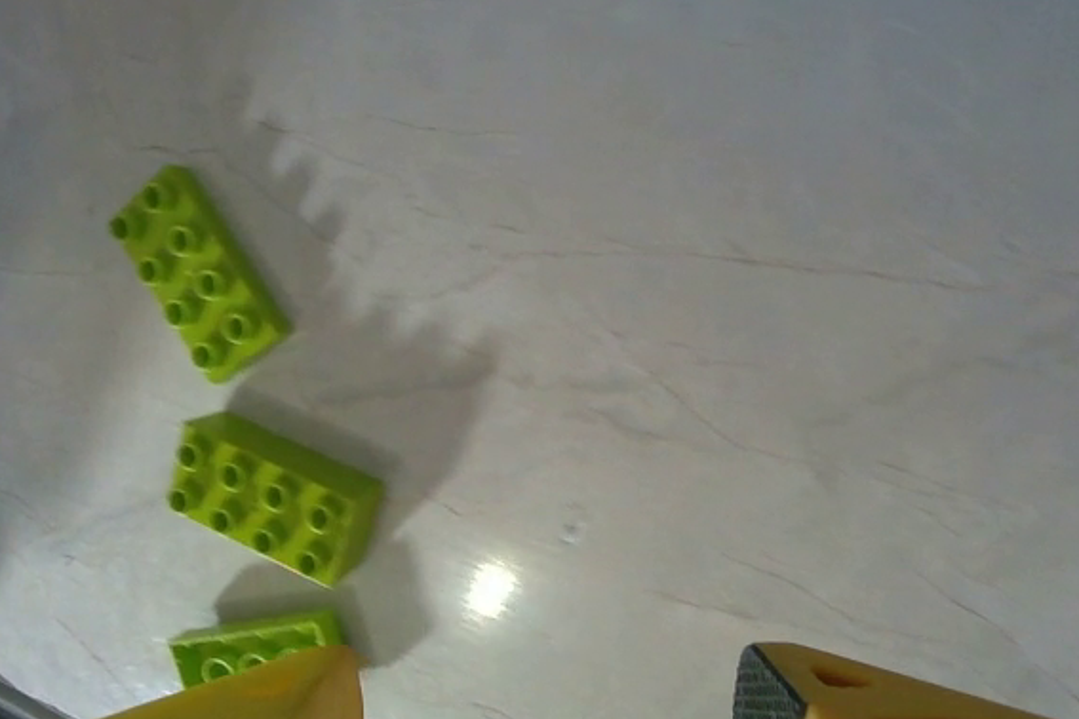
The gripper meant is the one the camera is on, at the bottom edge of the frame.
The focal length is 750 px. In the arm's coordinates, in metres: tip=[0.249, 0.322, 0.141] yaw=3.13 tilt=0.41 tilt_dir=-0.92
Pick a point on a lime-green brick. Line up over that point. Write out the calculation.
Lime-green brick: at (214, 653)
Going straight down, the gripper lands at: (661, 465)
Error right in the picture ≈ -0.152 m
Error up in the picture ≈ -0.073 m
Picture right, in the arm's axes = (cos(yaw), sin(yaw)) = (cos(3.13), sin(3.13)) = (-1.000, 0.012)
Picture up, in the arm's axes = (-sin(yaw), cos(yaw)) = (-0.012, -1.000)
Move = error right × picture right + error up × picture up = -0.152 × (-1.000, 0.012) + (-0.073) × (-0.012, -1.000) = (0.153, 0.071) m
Goal = tip + move = (0.249, 0.322) + (0.153, 0.071) = (0.402, 0.393) m
Distance to move = √(0.153² + 0.071²) = 0.169 m
Already lined up (within 0.02 m)? 0.169 ≥ 0.02, so no
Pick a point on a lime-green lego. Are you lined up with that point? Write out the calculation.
Lime-green lego: at (214, 297)
Going straight down, the gripper lands at: (661, 465)
Error right in the picture ≈ -0.136 m
Error up in the picture ≈ 0.049 m
Picture right, in the arm's axes = (cos(yaw), sin(yaw)) = (cos(3.13), sin(3.13)) = (-1.000, 0.012)
Picture up, in the arm's axes = (-sin(yaw), cos(yaw)) = (-0.012, -1.000)
Move = error right × picture right + error up × picture up = -0.136 × (-1.000, 0.012) + 0.049 × (-0.012, -1.000) = (0.135, -0.051) m
Goal = tip + move = (0.249, 0.322) + (0.135, -0.051) = (0.384, 0.271) m
Distance to move = √(0.135² + (-0.051)²) = 0.144 m
Lined up (within 0.02 m)? 0.144 ≥ 0.02, so no
